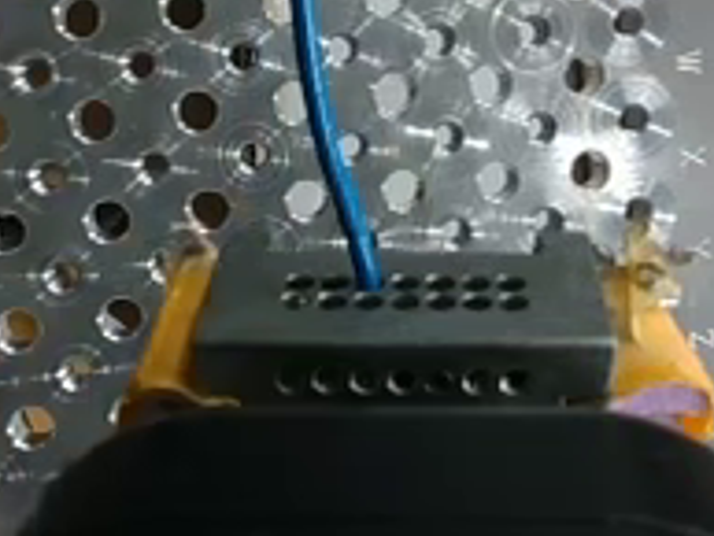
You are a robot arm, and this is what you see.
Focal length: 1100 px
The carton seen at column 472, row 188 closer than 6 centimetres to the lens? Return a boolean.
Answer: Not in the image.
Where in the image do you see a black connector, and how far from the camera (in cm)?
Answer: column 397, row 312, 11.2 centimetres
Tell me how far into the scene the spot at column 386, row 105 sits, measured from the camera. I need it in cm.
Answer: 22.6
